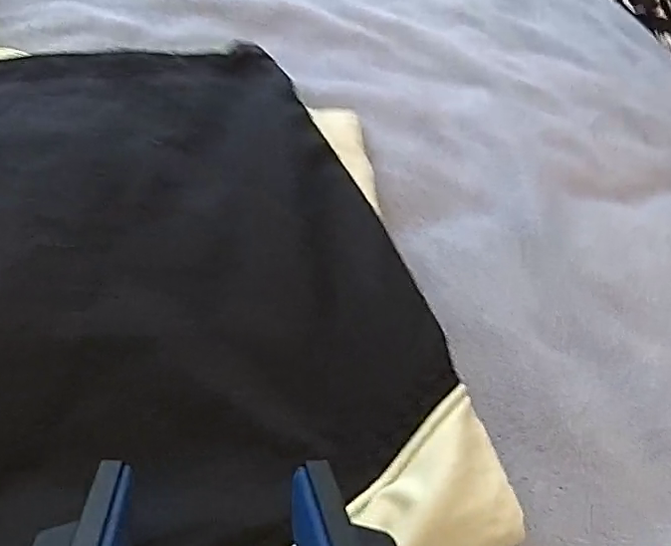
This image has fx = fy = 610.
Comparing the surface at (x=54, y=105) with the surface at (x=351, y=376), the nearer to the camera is the surface at (x=351, y=376).
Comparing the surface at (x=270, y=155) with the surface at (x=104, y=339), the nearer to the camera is the surface at (x=104, y=339).
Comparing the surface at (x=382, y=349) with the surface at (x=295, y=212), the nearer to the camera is the surface at (x=382, y=349).
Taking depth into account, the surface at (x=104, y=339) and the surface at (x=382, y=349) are 91 millimetres apart.
